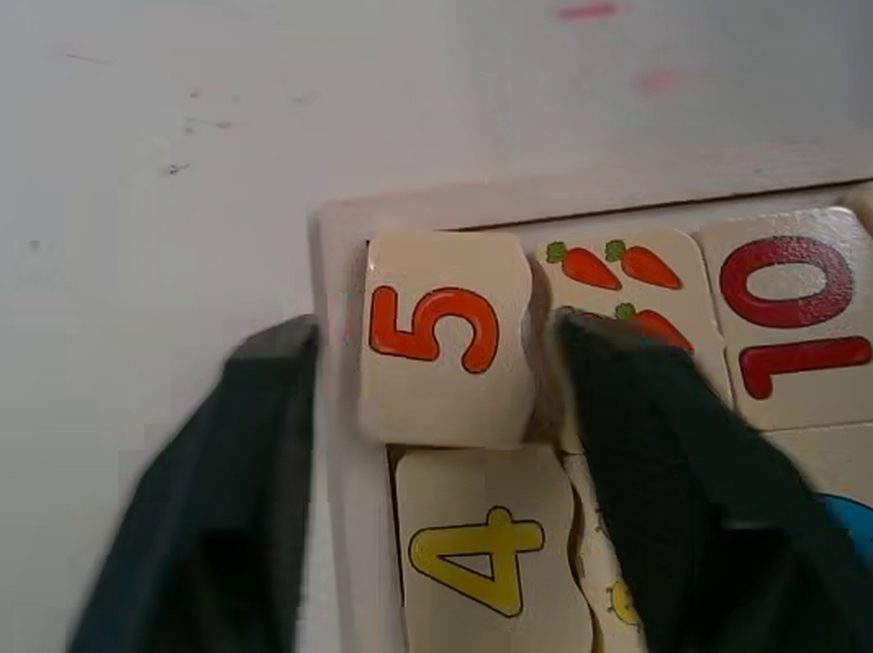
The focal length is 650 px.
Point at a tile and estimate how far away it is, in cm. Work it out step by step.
Pixel: (483, 513)
Opposite edges: (402, 561), (566, 551)
Apparent size = sqrt((566 - 402)^2 + (561 - 551)^2) = 164 px
Real size: about 2.6 cm
Distance from the camera = focal length * real size / apparent size = 650 * 2.6 / 164 = 10.3 cm
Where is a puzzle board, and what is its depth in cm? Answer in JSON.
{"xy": [734, 254], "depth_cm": 11.0}
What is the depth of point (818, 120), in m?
0.118
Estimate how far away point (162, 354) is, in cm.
11.8
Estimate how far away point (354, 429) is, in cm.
11.2
